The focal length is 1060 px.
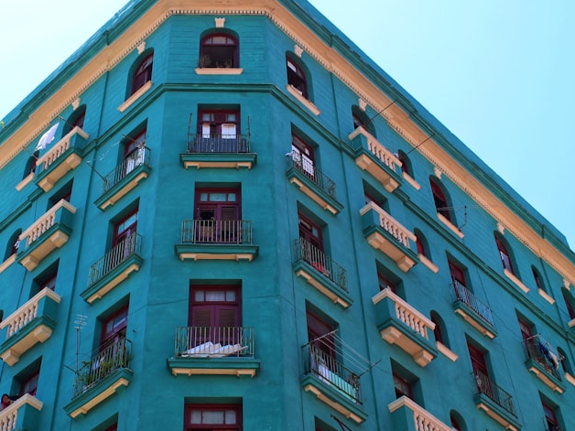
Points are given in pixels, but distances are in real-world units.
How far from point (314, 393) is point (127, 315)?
5.36 meters

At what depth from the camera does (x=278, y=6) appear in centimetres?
3732

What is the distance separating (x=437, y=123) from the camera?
142 ft

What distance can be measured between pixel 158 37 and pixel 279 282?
1286cm

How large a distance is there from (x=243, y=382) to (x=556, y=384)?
634 inches

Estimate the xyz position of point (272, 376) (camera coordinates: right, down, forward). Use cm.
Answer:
(-36, 385, 2539)

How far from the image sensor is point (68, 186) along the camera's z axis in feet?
115

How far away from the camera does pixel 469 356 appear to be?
1348 inches

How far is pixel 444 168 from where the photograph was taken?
4183 centimetres

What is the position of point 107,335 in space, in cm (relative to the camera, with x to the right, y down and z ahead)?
(-479, 319, 2809)

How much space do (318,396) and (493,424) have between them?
8.70 meters

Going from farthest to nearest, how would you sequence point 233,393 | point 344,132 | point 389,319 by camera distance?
1. point 344,132
2. point 389,319
3. point 233,393

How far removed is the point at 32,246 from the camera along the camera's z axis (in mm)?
32642

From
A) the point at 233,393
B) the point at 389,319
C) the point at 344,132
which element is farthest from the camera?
the point at 344,132

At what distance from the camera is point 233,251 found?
2821cm

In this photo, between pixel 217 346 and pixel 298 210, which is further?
pixel 298 210

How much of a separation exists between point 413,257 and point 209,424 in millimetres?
11304

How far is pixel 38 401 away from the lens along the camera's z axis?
2759 cm

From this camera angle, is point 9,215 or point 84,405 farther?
point 9,215

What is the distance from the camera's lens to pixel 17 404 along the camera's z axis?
90.1 feet

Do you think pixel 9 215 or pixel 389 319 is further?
pixel 9 215

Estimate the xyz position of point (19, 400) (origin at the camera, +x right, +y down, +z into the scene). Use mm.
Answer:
(-6992, 4835, 27425)

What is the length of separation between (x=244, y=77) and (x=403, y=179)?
23.1ft
